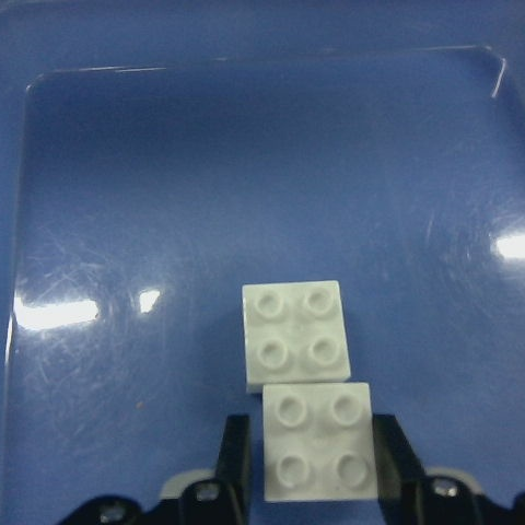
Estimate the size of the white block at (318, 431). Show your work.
True size ≈ 3.2 cm
Edges: (317, 384), (321, 500)
Size in the image = √((321 − 317)² + (500 − 384)²) = 116 px
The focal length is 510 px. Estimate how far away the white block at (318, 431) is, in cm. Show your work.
Depth = focal length × true size ÷ size in the image = 510 × 3.2 ÷ 116 = 14.1 cm
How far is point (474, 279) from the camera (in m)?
0.194
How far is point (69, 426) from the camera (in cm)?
16.6
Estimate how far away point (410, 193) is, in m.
0.208
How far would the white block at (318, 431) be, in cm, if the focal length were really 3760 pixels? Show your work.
Depth = focal length × true size ÷ size in the image = 3760 × 3.2 ÷ 116 = 103.7 cm
